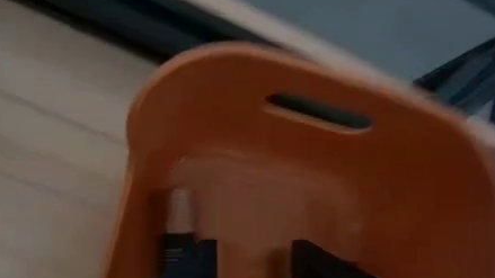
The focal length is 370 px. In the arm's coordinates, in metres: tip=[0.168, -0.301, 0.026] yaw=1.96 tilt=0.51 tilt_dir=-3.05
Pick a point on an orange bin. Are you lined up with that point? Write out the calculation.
Orange bin: at (390, 190)
Spot straight below the gripper: (229, 250)
Error right in the picture: about 0.057 m
Error up in the picture: about 0.022 m
Picture right, in the arm's axes = (cos(yaw), sin(yaw)) = (cos(1.96), sin(1.96)) = (-0.379, 0.925)
Picture up, in the arm's axes = (-sin(yaw), cos(yaw)) = (-0.925, -0.379)
Move = error right * picture right + error up * picture up = 0.057 * (-0.379, 0.925) + 0.022 * (-0.925, -0.379) = (-0.042, 0.044) m
New position = tip + move = (0.168, -0.301) + (-0.042, 0.044) = (0.126, -0.257) m
Distance to move = sqrt((-0.042)^2 + 0.044^2) = 0.061 m
Lined up (within 0.02 m)? 0.061 >= 0.02, so no
